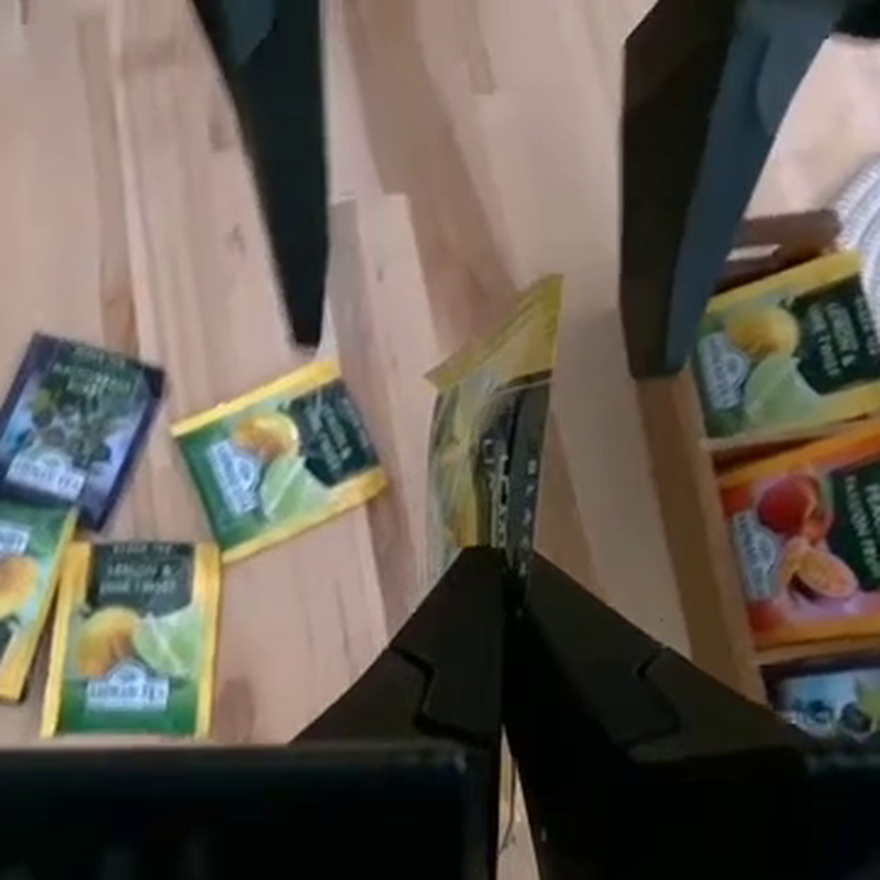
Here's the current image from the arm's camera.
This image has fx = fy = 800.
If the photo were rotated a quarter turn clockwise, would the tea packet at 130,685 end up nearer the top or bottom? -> top
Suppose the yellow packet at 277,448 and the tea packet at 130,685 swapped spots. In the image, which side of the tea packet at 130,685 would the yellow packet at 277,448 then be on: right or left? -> left
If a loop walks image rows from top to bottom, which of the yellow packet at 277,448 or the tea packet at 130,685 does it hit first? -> the yellow packet
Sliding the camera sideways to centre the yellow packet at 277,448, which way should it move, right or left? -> left
